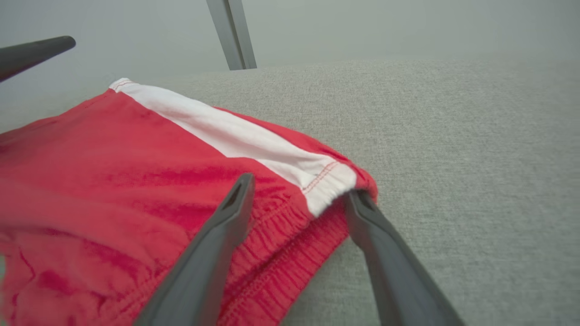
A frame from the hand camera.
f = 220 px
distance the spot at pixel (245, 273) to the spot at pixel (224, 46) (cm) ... 60.0
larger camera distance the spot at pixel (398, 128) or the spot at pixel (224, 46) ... spot at pixel (224, 46)
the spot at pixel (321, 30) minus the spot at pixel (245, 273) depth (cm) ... 42.1
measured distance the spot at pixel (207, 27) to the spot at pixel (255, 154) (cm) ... 53.3
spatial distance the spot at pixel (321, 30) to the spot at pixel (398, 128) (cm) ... 45.3
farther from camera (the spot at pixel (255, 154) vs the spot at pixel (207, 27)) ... spot at pixel (207, 27)
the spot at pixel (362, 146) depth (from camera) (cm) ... 15.5
